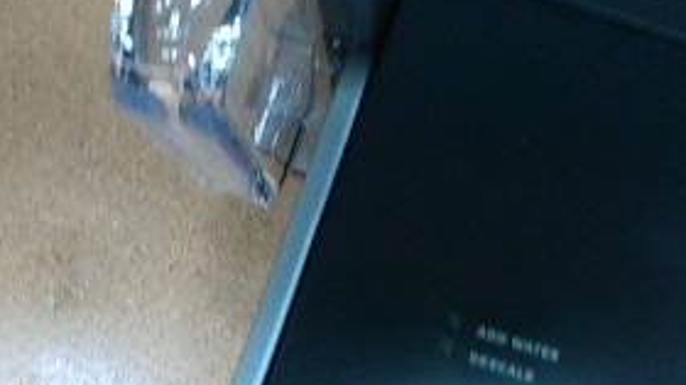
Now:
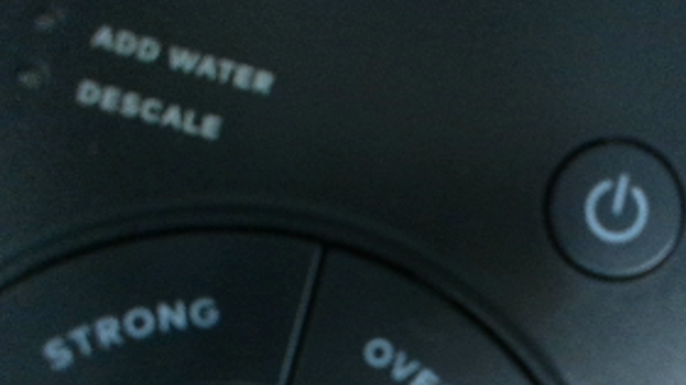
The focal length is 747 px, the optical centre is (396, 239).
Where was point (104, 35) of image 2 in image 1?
[481, 329]
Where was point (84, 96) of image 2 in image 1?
[472, 358]
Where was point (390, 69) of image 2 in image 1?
[615, 350]
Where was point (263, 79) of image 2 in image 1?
[554, 353]
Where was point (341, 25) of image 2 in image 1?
[591, 327]
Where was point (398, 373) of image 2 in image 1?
out of view
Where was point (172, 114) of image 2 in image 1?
[511, 368]
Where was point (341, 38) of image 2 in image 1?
[591, 333]
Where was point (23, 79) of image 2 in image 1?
[444, 349]
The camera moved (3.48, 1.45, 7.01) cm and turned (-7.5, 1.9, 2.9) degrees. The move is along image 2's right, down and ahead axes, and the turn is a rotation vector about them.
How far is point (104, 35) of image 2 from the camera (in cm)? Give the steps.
Same point in image 1: (481, 329)
Lens distortion: small
Corrected for the turn = (481, 329) rotated by (7.5, -1.9, -2.9) degrees = (457, 227)
Parallax in x = 457 − 104 = 353 px
Pixels from centre = 457 − 396 = 61 px
Depth = (focal length × move right − pixels from centre × move ahead) / parallax = (747 × 3.48 − 61 × 7.01) / 353 = (2599.56 − 427.61) / 353 = 2171.95 / 353 = 6.2 cm
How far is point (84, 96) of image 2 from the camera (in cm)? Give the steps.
Same point in image 1: (472, 358)
Lens distortion: small
Corrected for the turn = (472, 358) rotated by (7.5, -1.9, -2.9) degrees = (450, 256)
Parallax in x = 450 − 84 = 366 px
Pixels from centre = 450 − 396 = 54 px
Depth = (focal length × move right − pixels from centre × move ahead) / parallax = (747 × 3.48 − 54 × 7.01) / 366 = (2599.56 − 378.54) / 366 = 2221.02 / 366 = 6.1 cm
